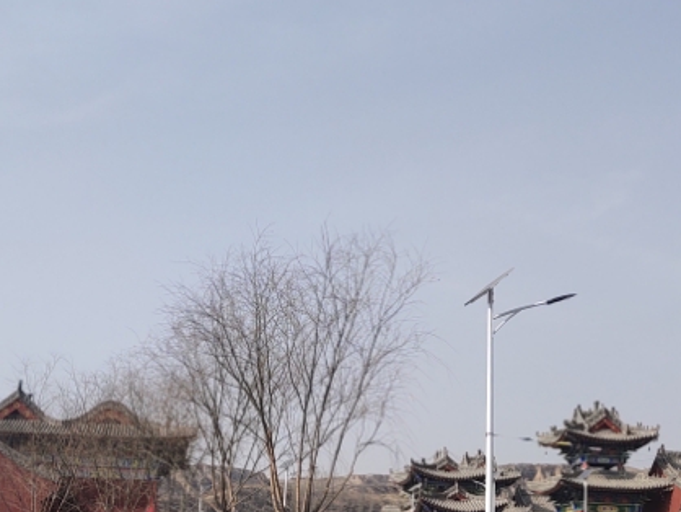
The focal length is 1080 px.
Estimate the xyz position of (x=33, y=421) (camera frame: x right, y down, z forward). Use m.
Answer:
(-11.49, 6.21, 39.31)

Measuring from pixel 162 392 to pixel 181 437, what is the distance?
3.85 ft

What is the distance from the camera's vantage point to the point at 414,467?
36.8m

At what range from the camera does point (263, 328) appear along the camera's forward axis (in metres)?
19.3

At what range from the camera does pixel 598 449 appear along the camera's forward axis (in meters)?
36.2

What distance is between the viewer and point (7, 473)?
3426 cm

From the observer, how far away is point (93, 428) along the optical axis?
30229 mm

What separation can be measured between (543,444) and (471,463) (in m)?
4.07

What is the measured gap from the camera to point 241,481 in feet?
70.3

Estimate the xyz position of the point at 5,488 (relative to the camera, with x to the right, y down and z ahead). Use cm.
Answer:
(-1100, 765, 3438)

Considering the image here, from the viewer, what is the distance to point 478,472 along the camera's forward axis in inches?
1422

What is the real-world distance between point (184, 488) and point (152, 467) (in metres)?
6.09

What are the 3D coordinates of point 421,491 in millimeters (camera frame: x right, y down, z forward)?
(2693, 8039, 36504)

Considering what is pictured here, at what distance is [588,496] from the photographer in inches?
1394

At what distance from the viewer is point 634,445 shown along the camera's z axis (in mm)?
35880
